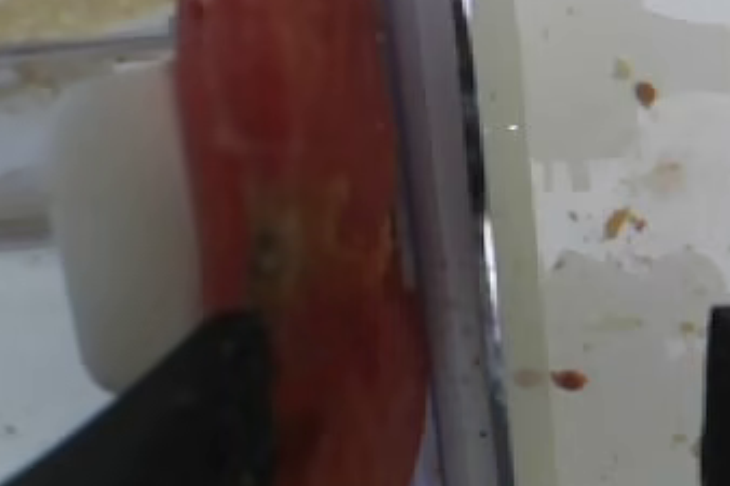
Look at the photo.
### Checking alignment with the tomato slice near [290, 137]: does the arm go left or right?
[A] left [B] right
A

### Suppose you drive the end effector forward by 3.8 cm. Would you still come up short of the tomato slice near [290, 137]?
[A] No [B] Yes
A

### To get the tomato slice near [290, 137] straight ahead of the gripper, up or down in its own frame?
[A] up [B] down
A

